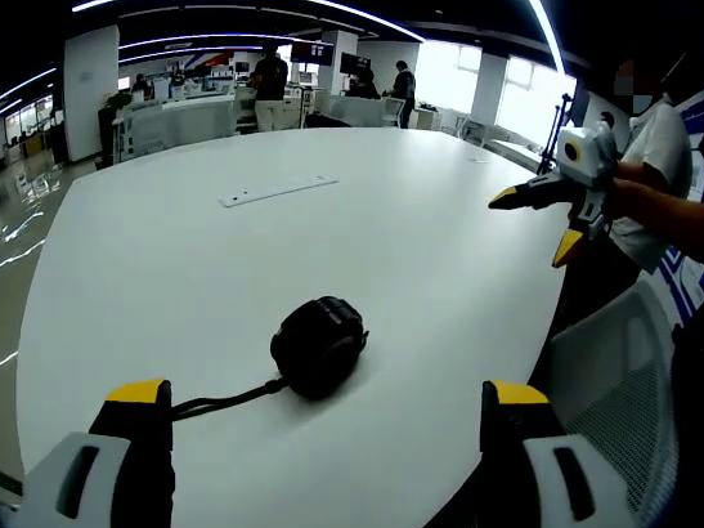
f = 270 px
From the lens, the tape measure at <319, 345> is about 210 mm away.
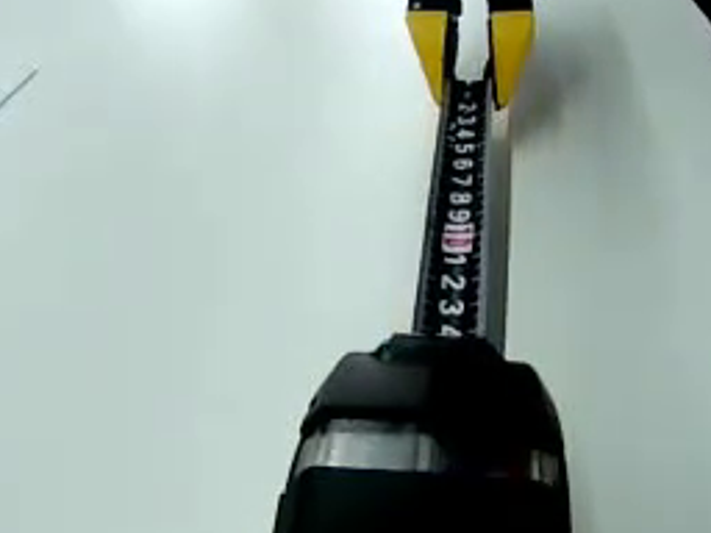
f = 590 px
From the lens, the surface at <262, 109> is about 326 mm away.
